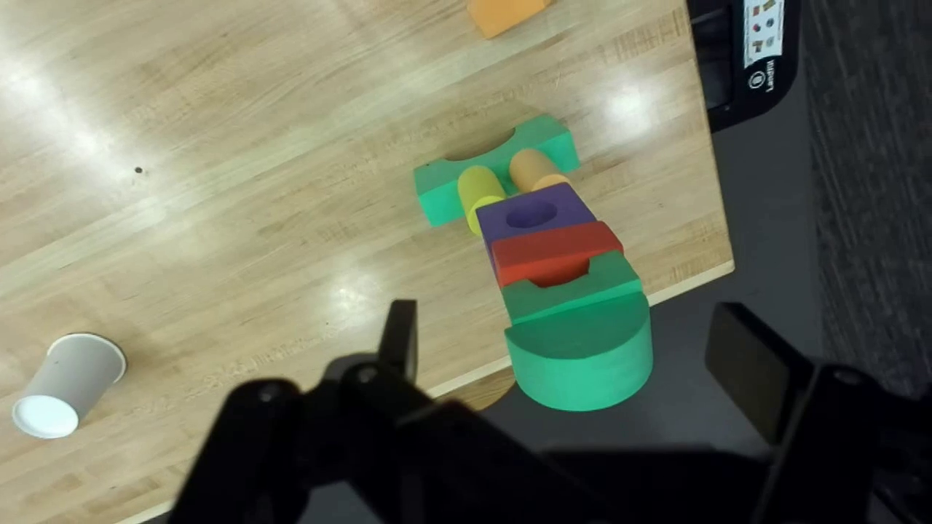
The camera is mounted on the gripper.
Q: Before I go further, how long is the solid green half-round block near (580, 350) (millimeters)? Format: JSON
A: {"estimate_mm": 77}
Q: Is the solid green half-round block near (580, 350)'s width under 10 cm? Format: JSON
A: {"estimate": true}
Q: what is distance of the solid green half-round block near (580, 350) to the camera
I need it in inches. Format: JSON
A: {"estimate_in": 10.7}
